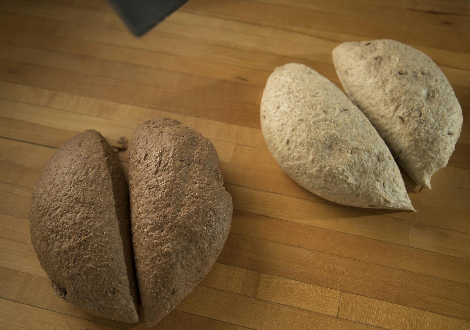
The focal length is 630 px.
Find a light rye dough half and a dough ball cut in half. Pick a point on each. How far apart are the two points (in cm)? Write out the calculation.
Light rye dough half: at (86, 228), depth ≈ 68.7 cm
Dough ball cut in half: at (174, 212), depth ≈ 69.7 cm
Gap across the image ≈ 9.6 cm
Depth gap = 69.7 - 68.7 = 1.0 cm
Distance = √(gap across the image² + depth gap²) = √(9.6² + 1.0²) = 9.7 cm
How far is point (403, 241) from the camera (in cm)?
76.9
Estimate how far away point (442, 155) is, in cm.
76.3
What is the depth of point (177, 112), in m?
0.88
